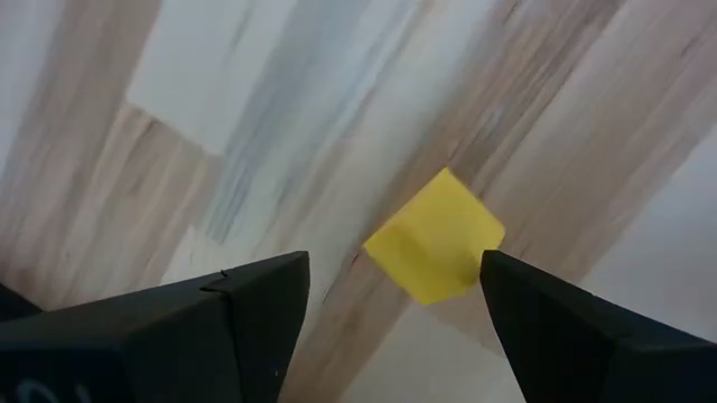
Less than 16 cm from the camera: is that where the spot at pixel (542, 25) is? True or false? true
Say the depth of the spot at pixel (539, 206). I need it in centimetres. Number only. 13.0
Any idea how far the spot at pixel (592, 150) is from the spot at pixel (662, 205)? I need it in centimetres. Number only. 3.1
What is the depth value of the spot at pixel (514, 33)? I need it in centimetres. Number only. 12.0
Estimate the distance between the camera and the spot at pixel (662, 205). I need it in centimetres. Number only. 12.4
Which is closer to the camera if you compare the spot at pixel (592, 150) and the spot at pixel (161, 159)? spot at pixel (592, 150)
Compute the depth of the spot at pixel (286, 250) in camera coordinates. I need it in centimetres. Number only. 14.8
